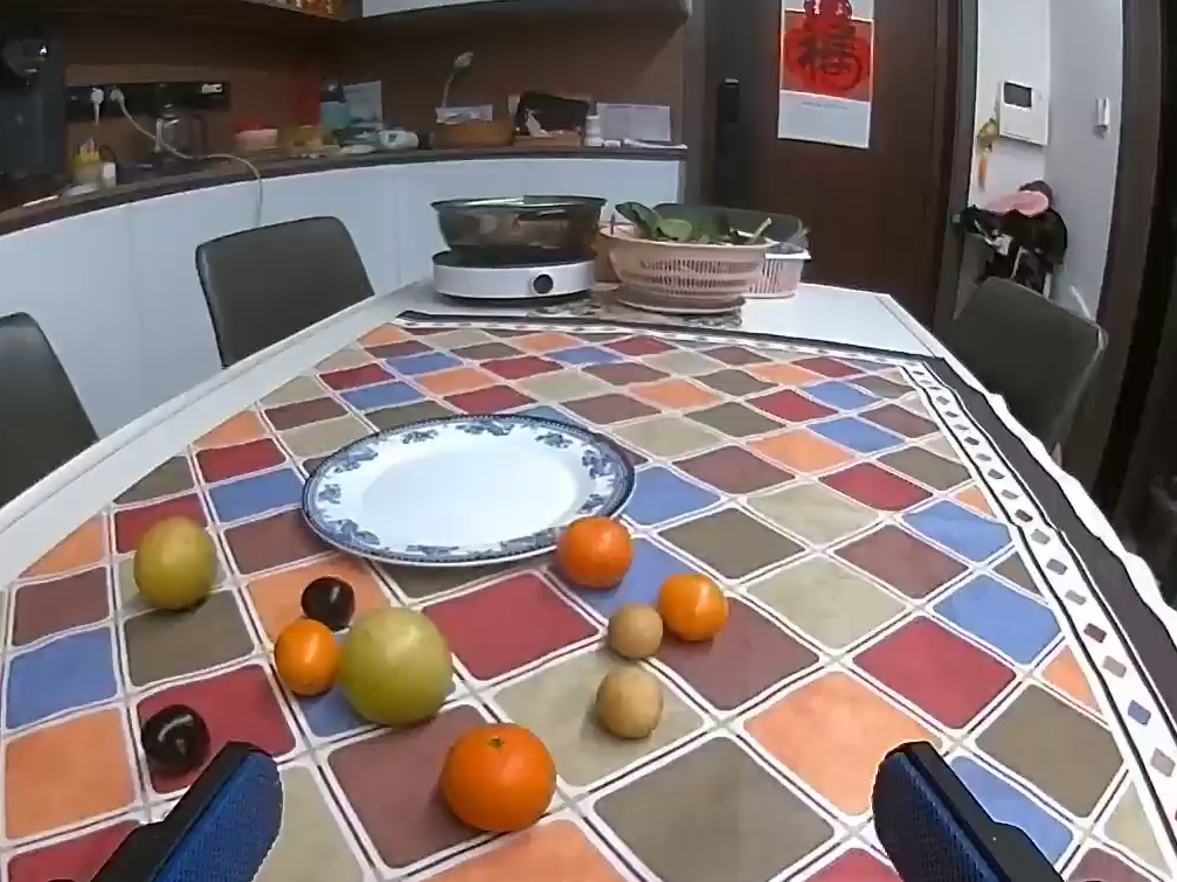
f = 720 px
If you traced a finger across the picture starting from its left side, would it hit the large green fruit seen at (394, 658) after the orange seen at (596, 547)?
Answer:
No.
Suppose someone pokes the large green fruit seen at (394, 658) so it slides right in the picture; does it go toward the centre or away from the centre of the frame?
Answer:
Toward the centre.
